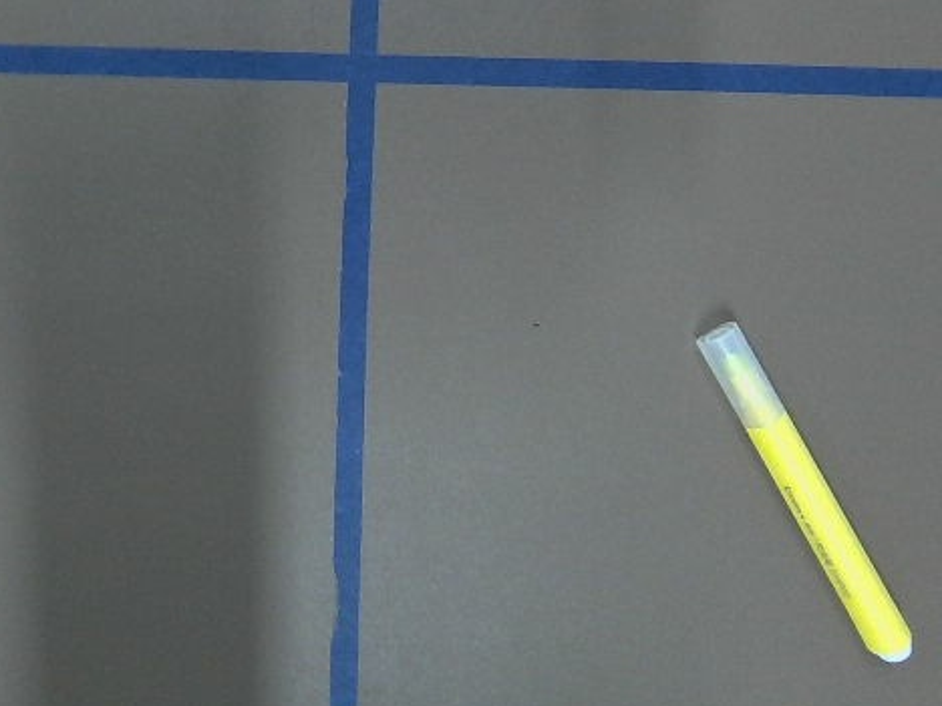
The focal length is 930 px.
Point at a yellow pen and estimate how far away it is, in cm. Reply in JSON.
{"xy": [731, 361], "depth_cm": 33.1}
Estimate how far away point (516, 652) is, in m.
0.339
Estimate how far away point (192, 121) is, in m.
0.335
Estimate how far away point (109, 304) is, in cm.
33.7
